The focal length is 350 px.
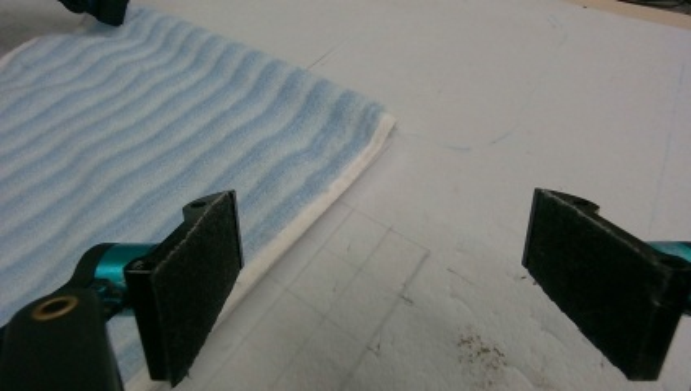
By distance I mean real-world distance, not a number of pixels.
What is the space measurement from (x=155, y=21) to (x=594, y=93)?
0.322m

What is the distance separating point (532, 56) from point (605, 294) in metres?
0.214

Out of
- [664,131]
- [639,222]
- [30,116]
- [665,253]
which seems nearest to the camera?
[665,253]

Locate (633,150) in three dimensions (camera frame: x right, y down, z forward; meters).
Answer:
(0.150, -0.024, 0.182)

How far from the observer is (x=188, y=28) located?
27.1cm

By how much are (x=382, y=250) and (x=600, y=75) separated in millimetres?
189

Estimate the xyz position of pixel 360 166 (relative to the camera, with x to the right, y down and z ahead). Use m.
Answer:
(0.009, -0.015, 0.182)

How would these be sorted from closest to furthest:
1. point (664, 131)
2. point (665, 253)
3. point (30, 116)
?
point (665, 253), point (664, 131), point (30, 116)

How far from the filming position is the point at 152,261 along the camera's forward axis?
6.6cm

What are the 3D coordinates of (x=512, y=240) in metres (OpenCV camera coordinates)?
(0.073, 0.019, 0.153)

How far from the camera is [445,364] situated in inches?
4.87

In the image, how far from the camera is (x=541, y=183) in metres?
0.171

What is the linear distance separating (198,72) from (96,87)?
2.64 inches

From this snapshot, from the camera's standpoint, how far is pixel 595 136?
0.189m

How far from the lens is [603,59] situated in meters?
0.232

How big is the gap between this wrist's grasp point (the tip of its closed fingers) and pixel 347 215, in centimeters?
5.2

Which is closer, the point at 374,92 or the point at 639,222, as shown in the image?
the point at 639,222

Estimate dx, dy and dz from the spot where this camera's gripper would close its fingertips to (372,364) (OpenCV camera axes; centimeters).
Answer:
(0.1, 5.1, 1.2)

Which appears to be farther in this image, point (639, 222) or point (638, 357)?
point (639, 222)

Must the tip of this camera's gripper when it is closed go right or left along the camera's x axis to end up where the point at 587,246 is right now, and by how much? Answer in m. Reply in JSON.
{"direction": "right", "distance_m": 0.044}

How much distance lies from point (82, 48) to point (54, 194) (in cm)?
15.8

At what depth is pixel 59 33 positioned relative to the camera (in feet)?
0.943

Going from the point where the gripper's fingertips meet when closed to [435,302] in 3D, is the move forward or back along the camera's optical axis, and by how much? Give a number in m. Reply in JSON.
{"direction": "forward", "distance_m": 0.025}

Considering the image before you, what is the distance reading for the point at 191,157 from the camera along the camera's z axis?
0.188m

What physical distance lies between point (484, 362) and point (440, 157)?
0.100m

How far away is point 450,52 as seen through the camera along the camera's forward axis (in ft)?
0.795

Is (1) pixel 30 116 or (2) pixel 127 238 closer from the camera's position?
(2) pixel 127 238
